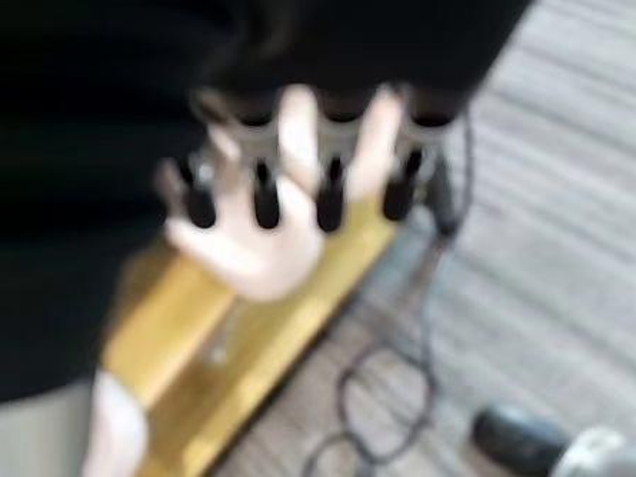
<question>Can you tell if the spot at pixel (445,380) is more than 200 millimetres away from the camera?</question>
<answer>Yes</answer>
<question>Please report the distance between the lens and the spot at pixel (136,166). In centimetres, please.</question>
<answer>~6.5 centimetres</answer>
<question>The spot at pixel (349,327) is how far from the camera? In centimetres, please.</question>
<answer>~61.1 centimetres</answer>
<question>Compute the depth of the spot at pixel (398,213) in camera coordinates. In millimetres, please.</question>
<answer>~161 millimetres</answer>
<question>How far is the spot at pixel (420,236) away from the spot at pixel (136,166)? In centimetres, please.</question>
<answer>~57.8 centimetres</answer>
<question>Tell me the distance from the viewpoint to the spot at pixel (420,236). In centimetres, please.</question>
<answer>~61.9 centimetres</answer>
